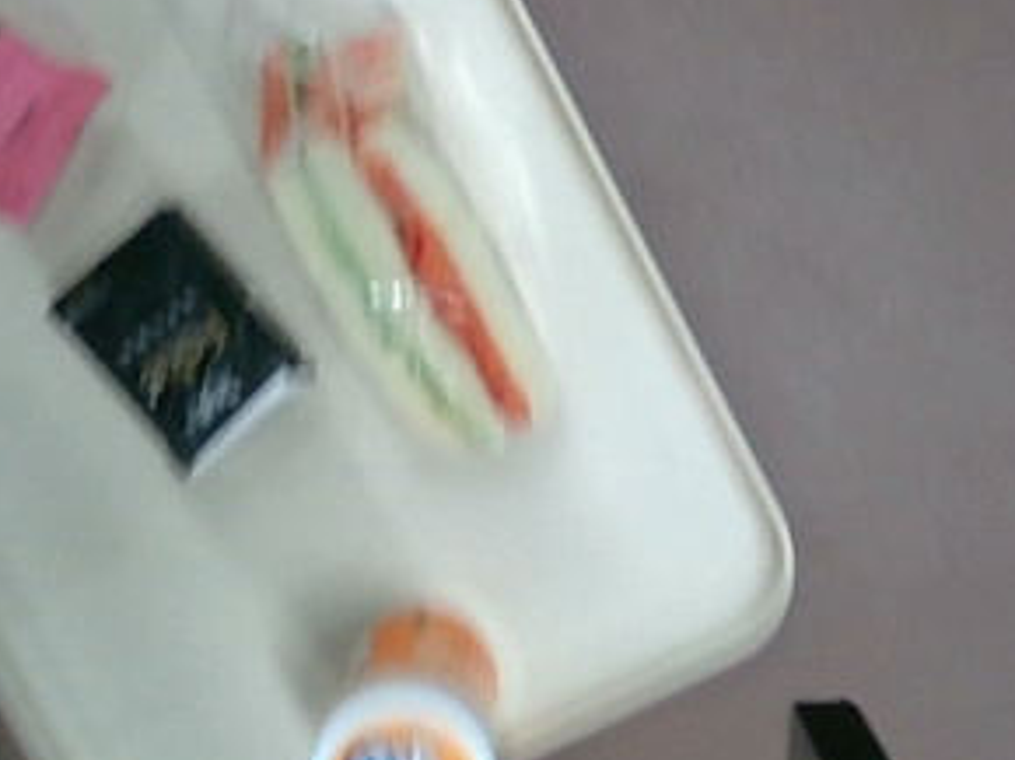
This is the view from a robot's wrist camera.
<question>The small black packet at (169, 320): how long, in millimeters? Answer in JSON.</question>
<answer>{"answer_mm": 71}</answer>
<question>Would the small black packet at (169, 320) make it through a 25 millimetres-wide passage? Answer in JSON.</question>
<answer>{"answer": false}</answer>
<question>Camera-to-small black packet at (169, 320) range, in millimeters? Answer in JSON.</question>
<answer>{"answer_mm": 434}</answer>
